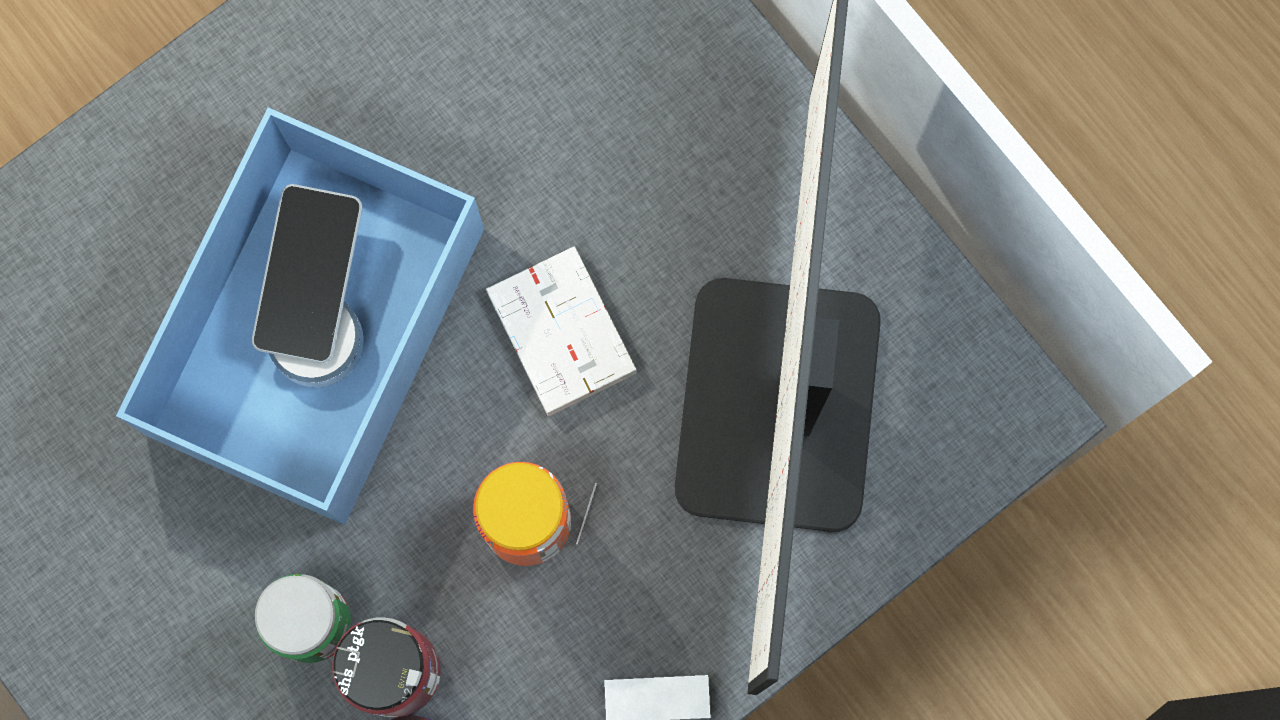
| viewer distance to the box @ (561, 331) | 2.09 m |
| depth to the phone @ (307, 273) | 2.06 m |
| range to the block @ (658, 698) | 2.03 m |
